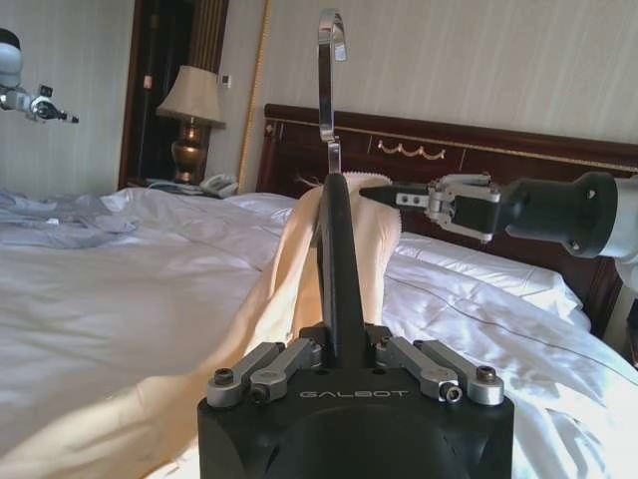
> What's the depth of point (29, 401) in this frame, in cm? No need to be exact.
43 cm
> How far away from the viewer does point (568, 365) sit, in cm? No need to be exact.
71 cm
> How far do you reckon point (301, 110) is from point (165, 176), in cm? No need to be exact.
187 cm
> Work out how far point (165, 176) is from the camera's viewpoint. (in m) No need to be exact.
3.57 m
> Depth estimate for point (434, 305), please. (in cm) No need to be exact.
90 cm
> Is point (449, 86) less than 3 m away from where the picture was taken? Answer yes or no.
yes
